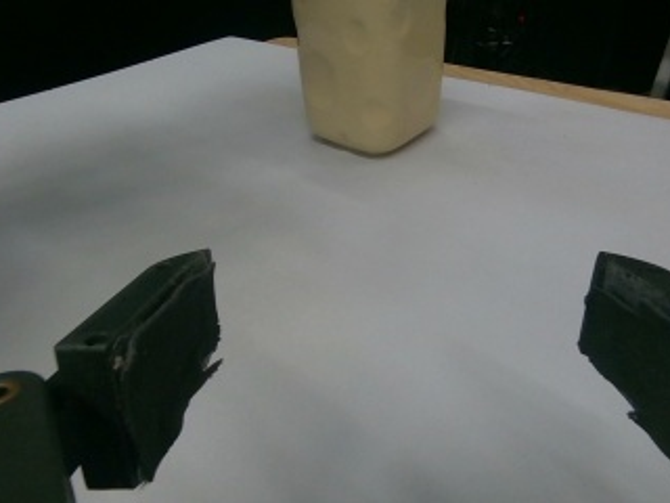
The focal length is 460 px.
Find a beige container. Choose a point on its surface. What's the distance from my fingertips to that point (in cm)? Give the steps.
Where the fingertips would meet: pixel (389, 277), depth ≈ 11.2 cm
Beige container: pixel (371, 40), depth ≈ 26.9 cm
Ahead = object depth − fingertip depth = 26.9 − 11.2 = 15.7 cm
Right of the fingertips ≈ 0.2 cm
Down from the fingertips ≈ -13.1 cm
Straight-line distance = √(ahead² + right² + down²) = √(15.7² + 0.2² + (-13.1)²) = 20.4 cm
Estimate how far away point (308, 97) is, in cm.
32.5
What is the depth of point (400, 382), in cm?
17.8
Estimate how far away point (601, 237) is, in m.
0.240
